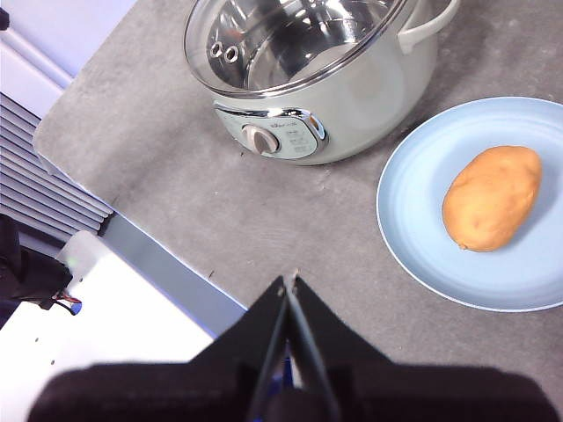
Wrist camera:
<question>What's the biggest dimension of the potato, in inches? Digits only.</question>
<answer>3.7</answer>
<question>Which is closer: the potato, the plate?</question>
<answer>potato</answer>
